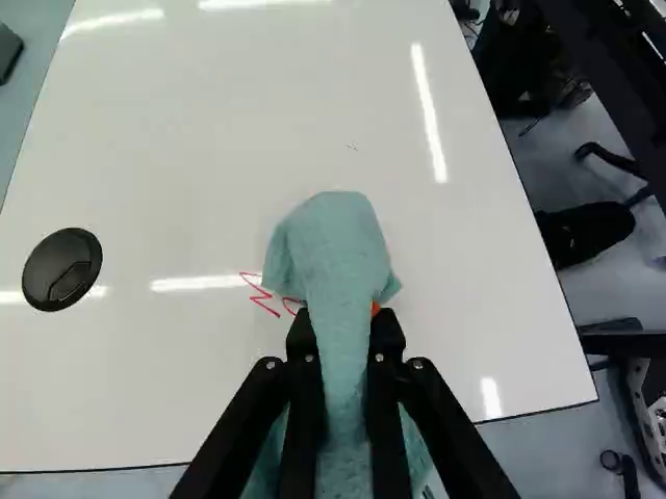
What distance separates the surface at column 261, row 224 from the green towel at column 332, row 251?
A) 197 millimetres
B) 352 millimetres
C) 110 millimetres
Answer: C)
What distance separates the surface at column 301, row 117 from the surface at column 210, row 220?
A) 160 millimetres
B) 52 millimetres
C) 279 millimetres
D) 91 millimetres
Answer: A)
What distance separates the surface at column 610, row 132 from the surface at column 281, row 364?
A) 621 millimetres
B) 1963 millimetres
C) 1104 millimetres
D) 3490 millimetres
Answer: B)
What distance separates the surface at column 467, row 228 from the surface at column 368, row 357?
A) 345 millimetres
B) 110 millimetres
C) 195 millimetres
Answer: C)
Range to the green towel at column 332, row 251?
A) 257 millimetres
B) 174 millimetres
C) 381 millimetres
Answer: B)
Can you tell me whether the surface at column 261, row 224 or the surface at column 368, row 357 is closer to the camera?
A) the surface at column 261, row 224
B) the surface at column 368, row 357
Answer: B)
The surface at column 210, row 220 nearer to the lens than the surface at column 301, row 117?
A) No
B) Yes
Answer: B)
